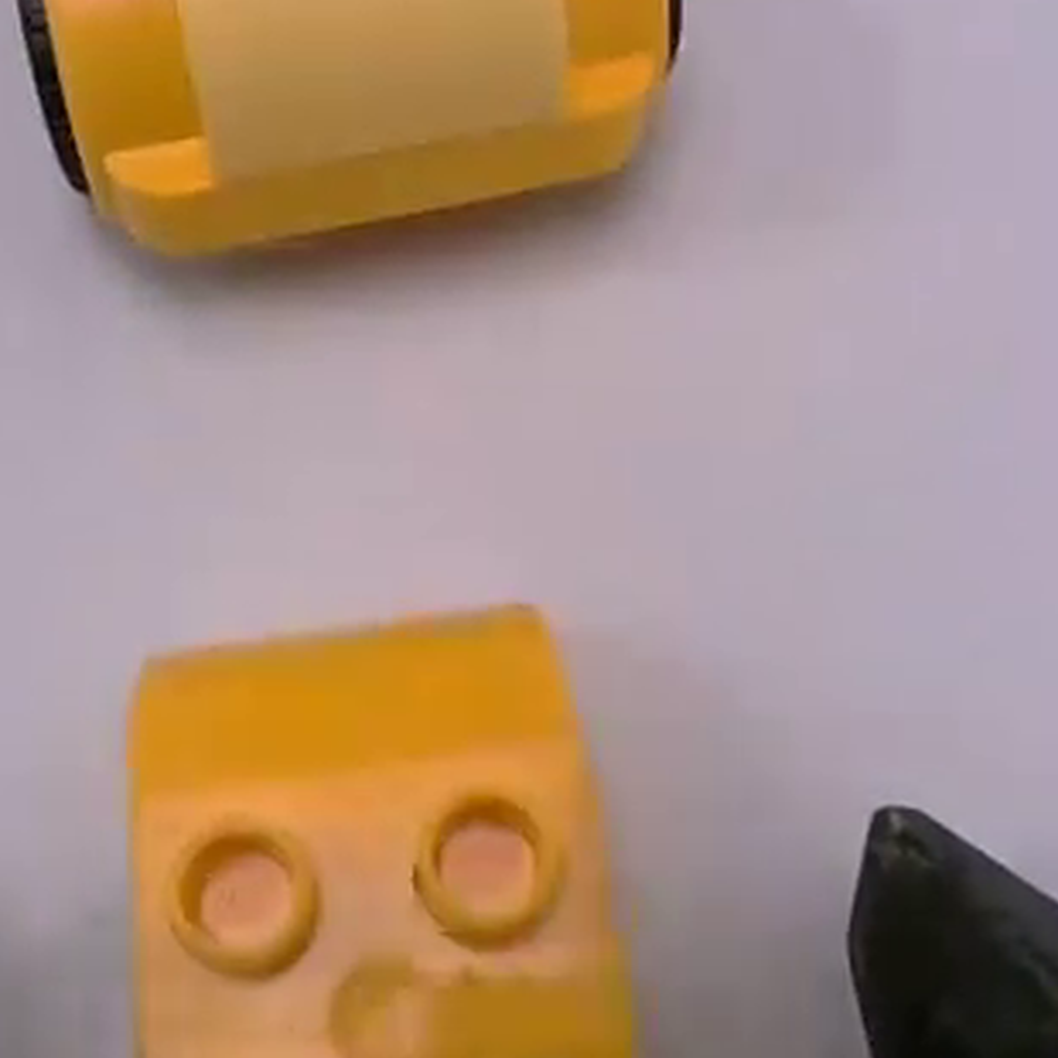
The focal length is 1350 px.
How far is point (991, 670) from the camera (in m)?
0.114
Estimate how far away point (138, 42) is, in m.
0.113
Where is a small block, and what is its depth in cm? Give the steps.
Pixel: (373, 902)
Opposite edges: (134, 915), (612, 905)
Size in the image = √((612 − 134)² + (915 − 905)²) = 478 px
Physical size ≈ 3.0 cm
Distance = focal length × physical size ÷ size in the image = 1350 × 3.0 ÷ 478 = 8.5 cm
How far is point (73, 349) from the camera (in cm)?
13.5
